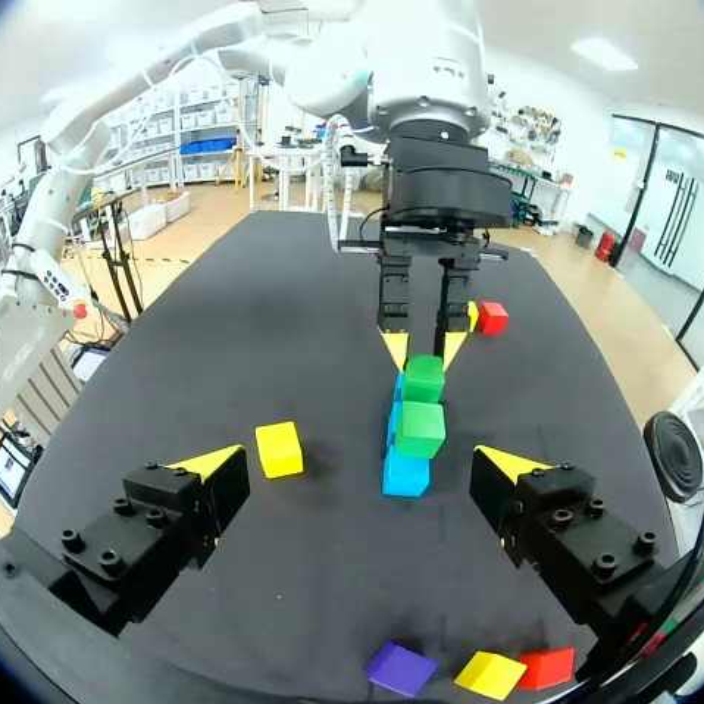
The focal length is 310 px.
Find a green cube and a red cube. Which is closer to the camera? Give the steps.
Green cube: at (422, 429), depth ≈ 20.2 cm
Red cube: at (494, 316), depth ≈ 38.0 cm
Depths: 20.2 < 38.0
Answer: green cube
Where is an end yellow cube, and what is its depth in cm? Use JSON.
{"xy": [278, 441], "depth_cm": 20.9}
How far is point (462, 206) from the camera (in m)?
0.152
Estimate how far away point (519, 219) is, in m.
3.692
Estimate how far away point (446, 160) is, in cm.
17.0
